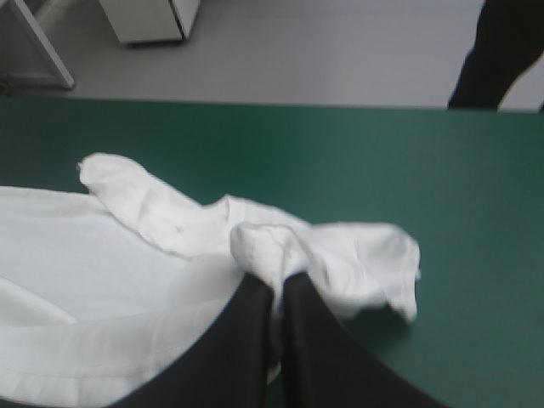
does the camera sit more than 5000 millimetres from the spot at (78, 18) no
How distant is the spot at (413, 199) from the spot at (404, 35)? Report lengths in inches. 67.5 inches
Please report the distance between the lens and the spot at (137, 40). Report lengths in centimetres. The depth is 242.8 centimetres.
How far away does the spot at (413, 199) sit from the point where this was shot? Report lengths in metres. I'd estimate 0.624 metres.
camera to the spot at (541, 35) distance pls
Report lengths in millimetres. 1056 millimetres.
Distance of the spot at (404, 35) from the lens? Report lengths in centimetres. The depth is 209.4 centimetres.
